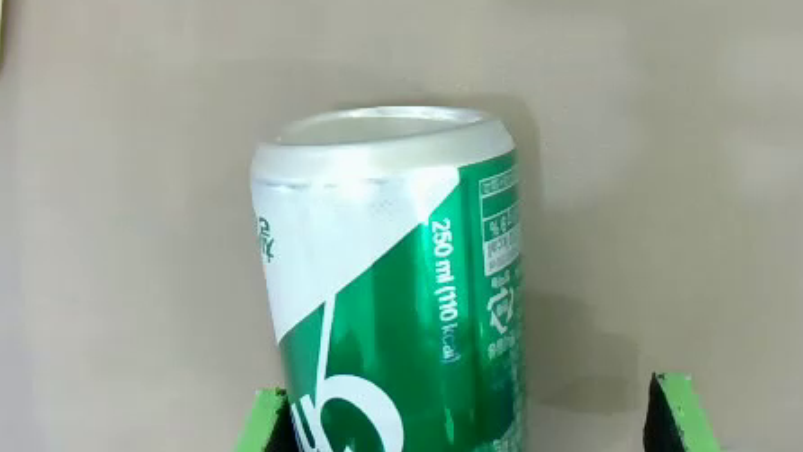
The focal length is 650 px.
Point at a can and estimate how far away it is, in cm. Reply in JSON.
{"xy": [386, 206], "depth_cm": 10.0}
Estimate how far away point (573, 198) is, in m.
0.14
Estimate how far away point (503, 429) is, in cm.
11.6
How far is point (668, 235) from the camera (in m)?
0.13
